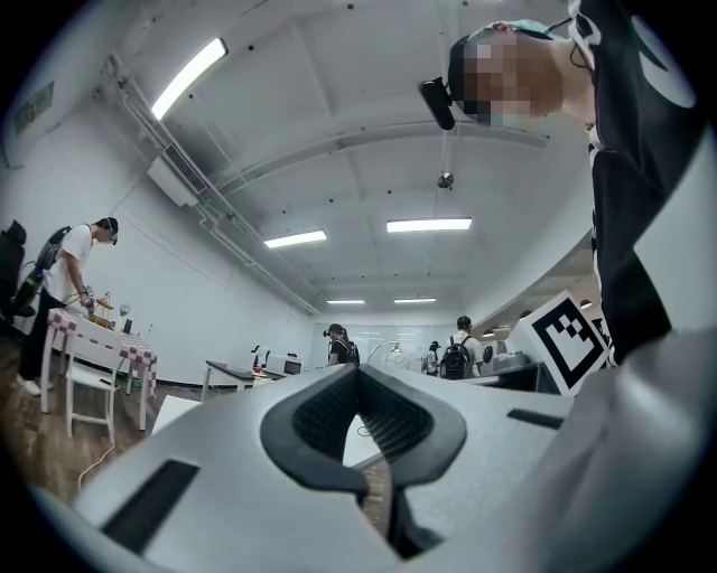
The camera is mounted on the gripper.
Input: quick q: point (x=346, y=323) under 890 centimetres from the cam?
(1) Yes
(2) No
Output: 1
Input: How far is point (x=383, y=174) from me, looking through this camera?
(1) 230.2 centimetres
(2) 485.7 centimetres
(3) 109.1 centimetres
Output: 1
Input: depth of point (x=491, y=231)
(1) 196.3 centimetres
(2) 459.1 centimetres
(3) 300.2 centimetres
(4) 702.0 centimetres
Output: 3
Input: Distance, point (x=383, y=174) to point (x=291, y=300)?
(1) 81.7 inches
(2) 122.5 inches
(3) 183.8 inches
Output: 3
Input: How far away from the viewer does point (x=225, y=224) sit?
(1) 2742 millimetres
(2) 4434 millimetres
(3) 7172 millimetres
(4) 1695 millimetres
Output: 1
